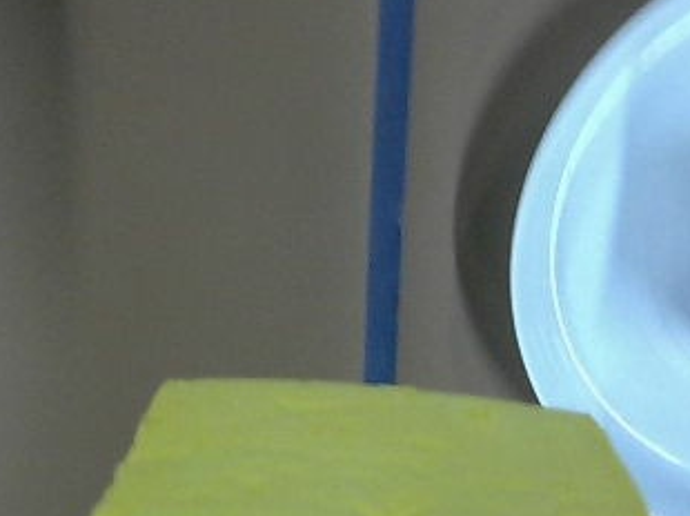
the spot at (241, 112) observed depth: 30.1 centimetres
the light blue plate @ (631, 279) camera range: 31.1 centimetres
depth at the spot at (54, 167): 30.7 centimetres
the spot at (110, 394) depth: 32.9 centimetres
